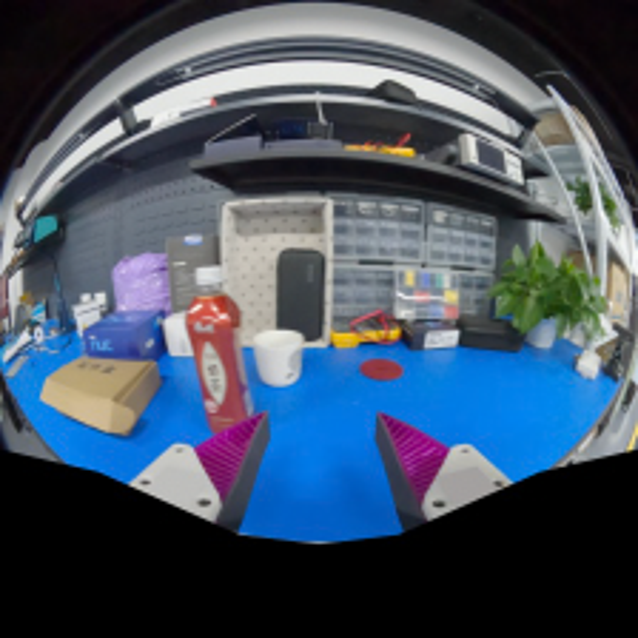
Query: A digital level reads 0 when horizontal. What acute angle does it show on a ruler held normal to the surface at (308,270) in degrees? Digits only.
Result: 1
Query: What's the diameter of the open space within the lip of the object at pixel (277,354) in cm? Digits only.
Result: 7.8
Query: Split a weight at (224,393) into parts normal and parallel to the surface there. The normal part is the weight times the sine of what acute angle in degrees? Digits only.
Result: 1
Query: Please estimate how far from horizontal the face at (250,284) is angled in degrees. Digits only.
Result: 89
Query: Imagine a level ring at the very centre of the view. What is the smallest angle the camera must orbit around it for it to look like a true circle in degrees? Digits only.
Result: 74
